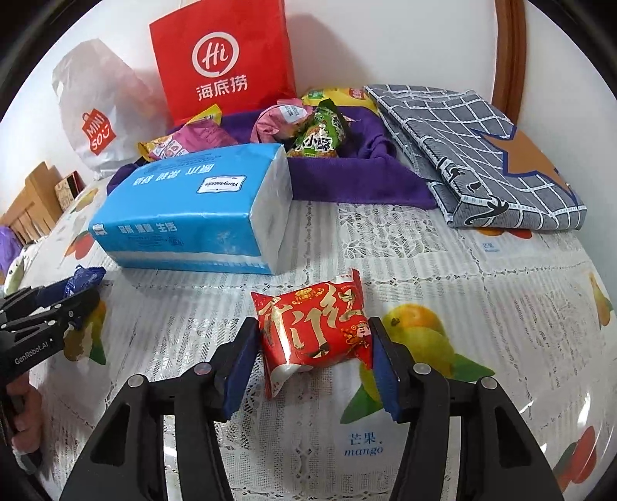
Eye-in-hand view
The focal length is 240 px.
How far into the scene is pixel <329, 315>, counting from the camera?
(A) 179 millimeters (B) 533 millimeters (C) 309 millimeters (D) 104 millimeters
-> (D) 104 millimeters
From pixel <298, 380>, how far is pixel <418, 204>?
(A) 165 millimeters (B) 89 millimeters
-> (A) 165 millimeters
Would pixel <273, 111> be farther from the viewpoint than pixel <298, 380>?
(A) No (B) Yes
-> (B) Yes
how far away is pixel <296, 419> from pixel <329, 315>
(A) 52 millimeters (B) 116 millimeters (C) 78 millimeters (D) 172 millimeters
-> (A) 52 millimeters
